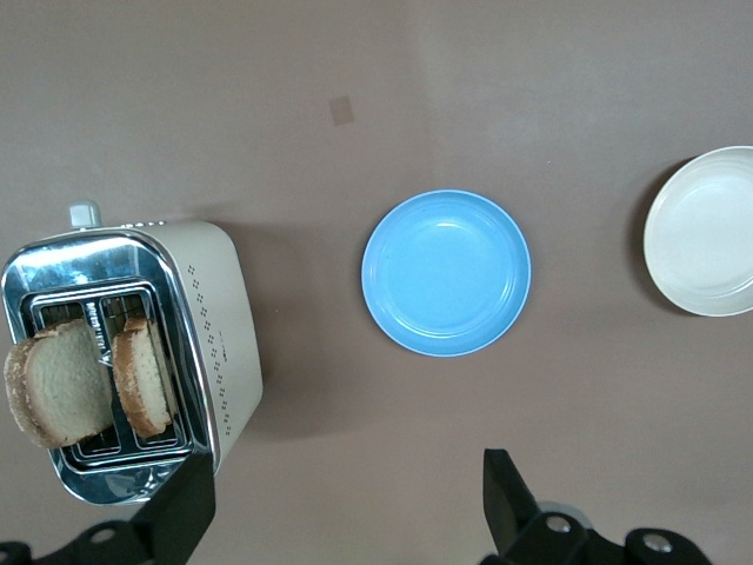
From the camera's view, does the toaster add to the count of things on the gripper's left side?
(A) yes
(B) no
A
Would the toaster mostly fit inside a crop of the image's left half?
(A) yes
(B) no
A
